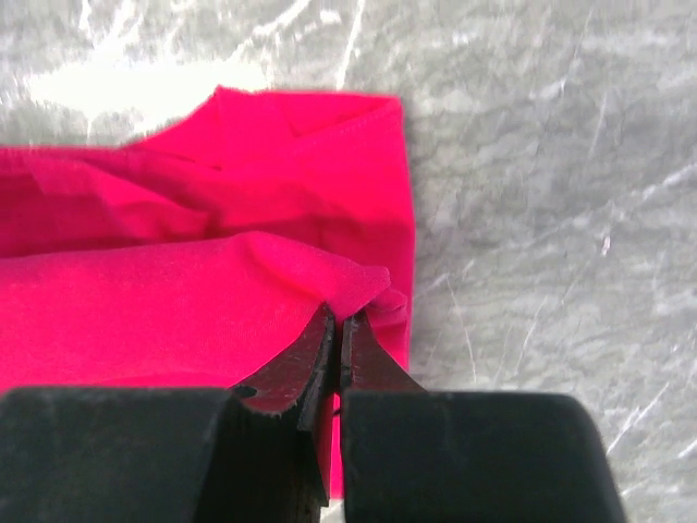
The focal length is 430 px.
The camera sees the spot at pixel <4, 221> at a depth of 20.2 centimeters.
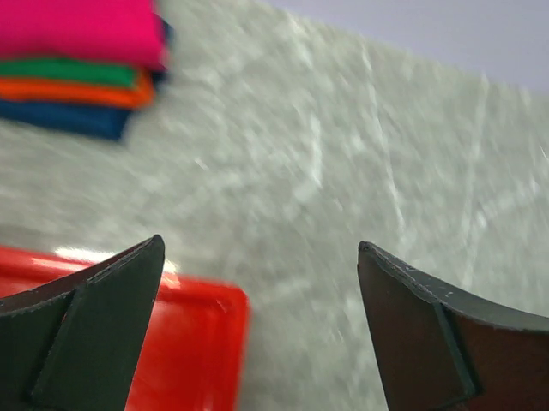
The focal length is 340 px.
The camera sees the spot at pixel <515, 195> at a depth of 52.6 centimeters.
